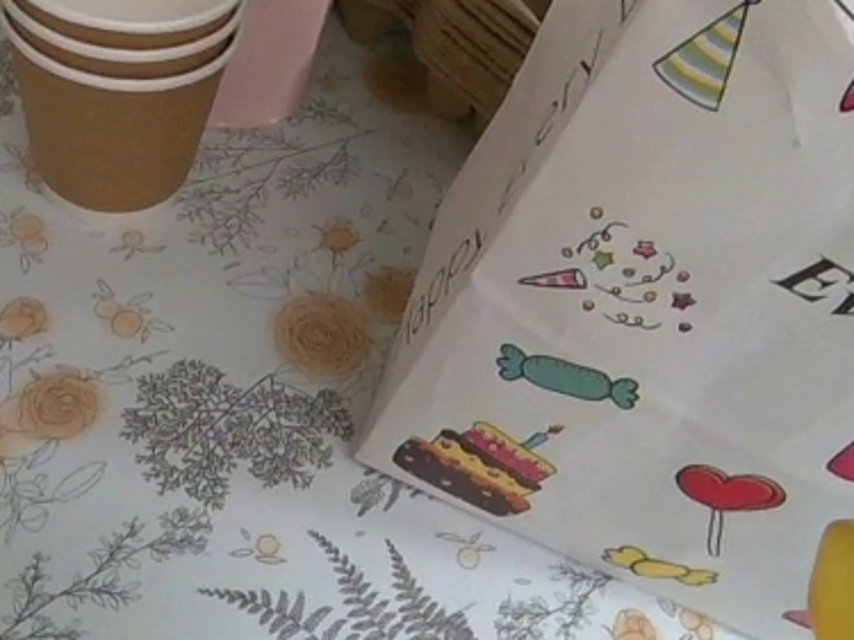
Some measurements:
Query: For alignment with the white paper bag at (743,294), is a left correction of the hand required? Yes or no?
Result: no
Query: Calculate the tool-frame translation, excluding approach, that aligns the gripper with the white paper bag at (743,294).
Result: 9.2 cm right, 3.0 cm down
